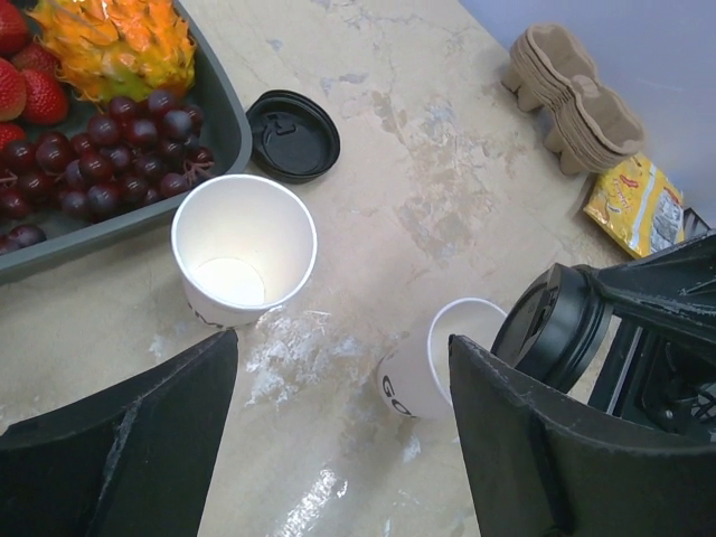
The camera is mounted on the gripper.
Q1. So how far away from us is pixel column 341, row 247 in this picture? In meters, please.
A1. 0.419 m

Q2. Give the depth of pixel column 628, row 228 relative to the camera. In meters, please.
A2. 0.576 m

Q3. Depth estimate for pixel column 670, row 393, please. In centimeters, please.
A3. 51.0 cm

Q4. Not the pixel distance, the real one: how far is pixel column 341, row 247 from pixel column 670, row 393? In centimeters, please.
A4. 42.9 cm

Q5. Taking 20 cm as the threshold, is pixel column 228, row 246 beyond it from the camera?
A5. yes

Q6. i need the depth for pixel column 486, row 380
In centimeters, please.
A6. 10.5 cm

